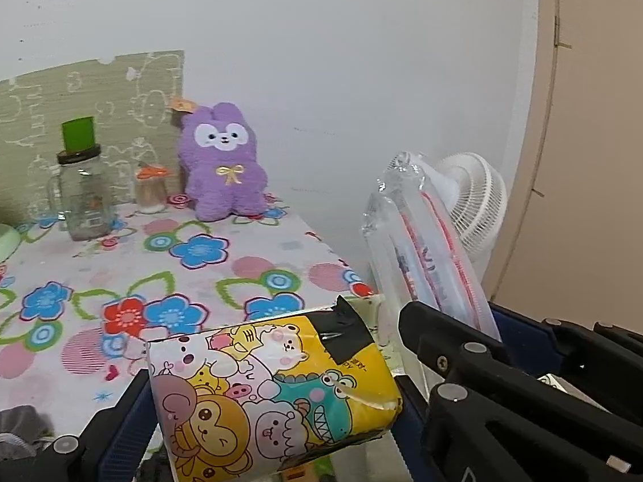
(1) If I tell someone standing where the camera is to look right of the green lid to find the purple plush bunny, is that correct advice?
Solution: yes
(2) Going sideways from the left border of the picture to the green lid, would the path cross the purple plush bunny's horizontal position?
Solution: no
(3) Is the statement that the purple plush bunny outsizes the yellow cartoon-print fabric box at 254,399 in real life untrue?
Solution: no
